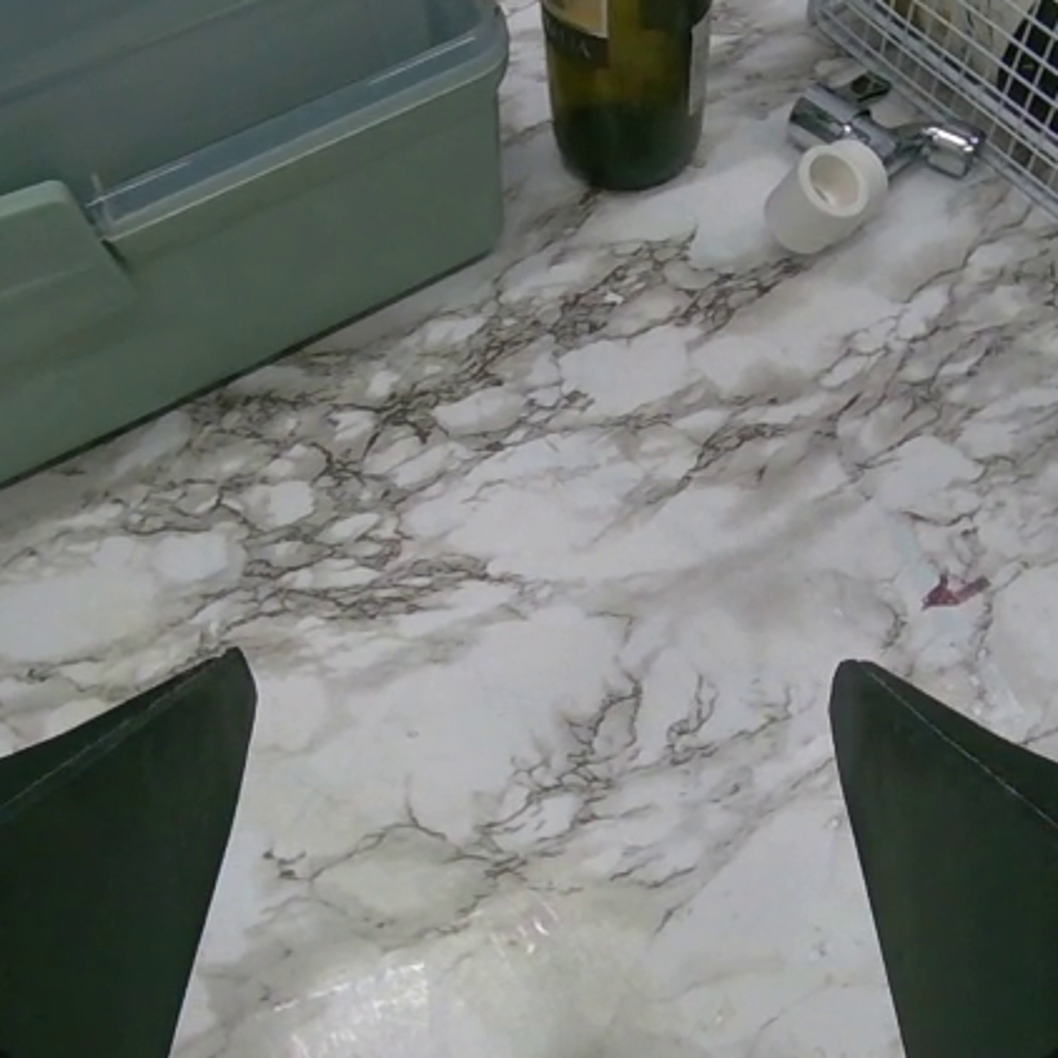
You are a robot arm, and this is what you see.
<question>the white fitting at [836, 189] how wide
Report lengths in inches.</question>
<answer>Close to 1.4 inches.</answer>
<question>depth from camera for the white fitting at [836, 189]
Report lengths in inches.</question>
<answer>Close to 16.5 inches.</answer>
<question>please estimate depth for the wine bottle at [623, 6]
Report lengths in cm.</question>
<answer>Looks like 39.6 centimetres.</answer>
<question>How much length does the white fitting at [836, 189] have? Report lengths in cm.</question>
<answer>Approximately 5.6 centimetres.</answer>
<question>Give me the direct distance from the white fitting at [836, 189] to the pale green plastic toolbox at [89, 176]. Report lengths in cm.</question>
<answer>Around 29.1 centimetres, point to point.</answer>
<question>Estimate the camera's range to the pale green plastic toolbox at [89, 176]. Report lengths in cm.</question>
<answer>33.2 centimetres or so.</answer>
